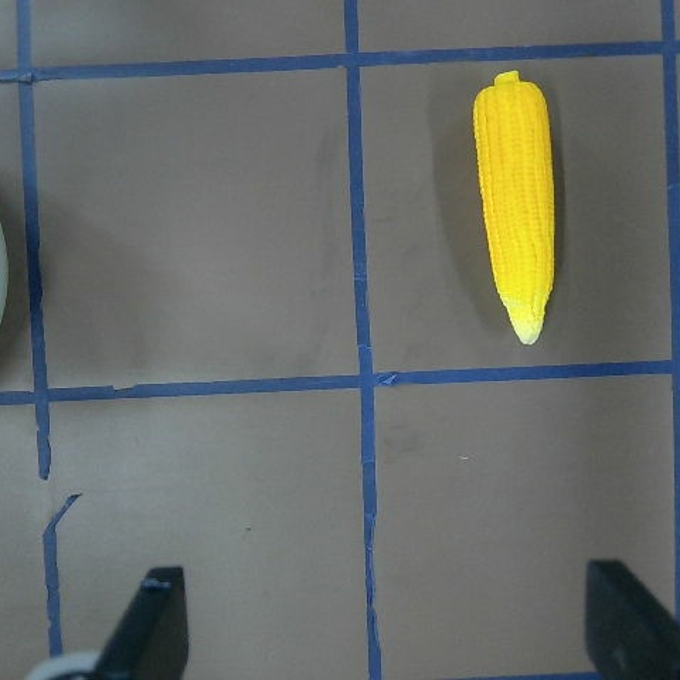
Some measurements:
How much more must the gripper move forward for its fingers to be level with the corn at (510, 106) in inches? Roughly is fine. Return JSON.
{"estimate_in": 12}
What's the lateral misalignment of the corn at (510, 106) relative to the jaws in inches? Roughly is fine. Return JSON. Use signs: + is right.
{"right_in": 4}
Is the corn at (510, 106) higher or lower than the gripper's aim point in the wrist camera, and by what distance in inches? Roughly is fine. Return JSON. Use signs: + is down.
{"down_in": -7}
